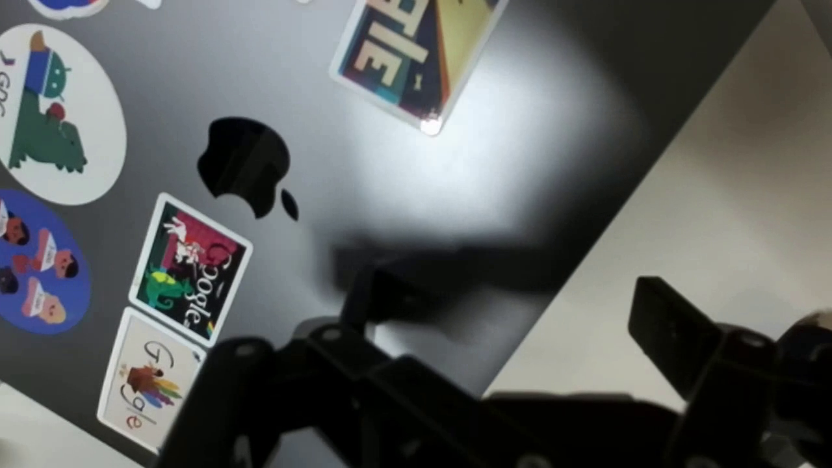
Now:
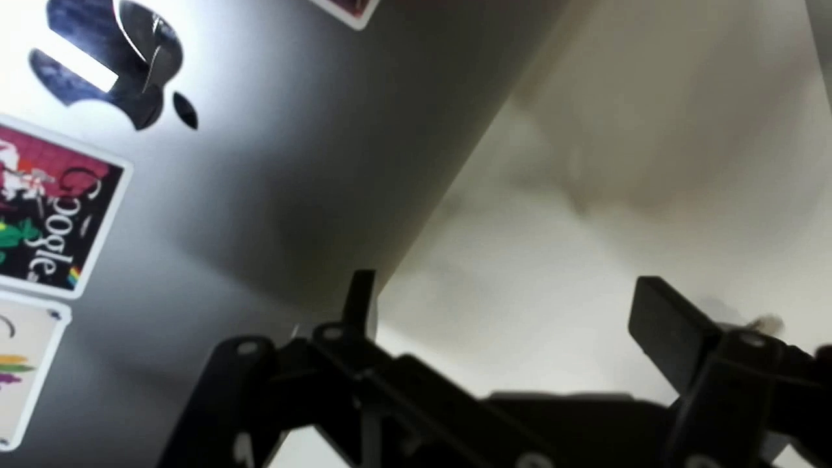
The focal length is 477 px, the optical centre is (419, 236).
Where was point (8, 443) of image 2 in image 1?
hidden
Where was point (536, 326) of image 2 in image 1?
[588, 311]
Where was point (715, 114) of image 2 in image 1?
[741, 132]
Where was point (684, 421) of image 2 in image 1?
on the gripper
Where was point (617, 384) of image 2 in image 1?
hidden
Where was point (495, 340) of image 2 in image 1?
[552, 321]
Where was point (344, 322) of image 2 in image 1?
on the gripper
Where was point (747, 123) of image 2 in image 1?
[775, 137]
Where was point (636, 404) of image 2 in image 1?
on the gripper
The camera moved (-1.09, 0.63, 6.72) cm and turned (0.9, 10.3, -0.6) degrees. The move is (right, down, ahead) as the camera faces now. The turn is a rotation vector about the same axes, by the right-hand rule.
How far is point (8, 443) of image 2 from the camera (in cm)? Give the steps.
In image 1: hidden, so can't triangulate
Depth by eye ≈ 17.6 cm
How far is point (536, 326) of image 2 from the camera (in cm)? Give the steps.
In image 1: (588, 311)
Lens distortion: small
Corrected for the turn = (588, 311) rotated by (-0.9, -10.3, 0.6) degrees = (496, 316)
Parallax in x = 496 - 536 = -40 px
Pixels from centre = 496 - 419 = 77 px
Depth = (focal length · move right - pixels from centre · move ahead) / parallax = (477 · (-1.09) - 77 · 6.72) / (-40) = (-519.93 - 517.44) / (-40) = -1037.37 / (-40) = 25.9 cm
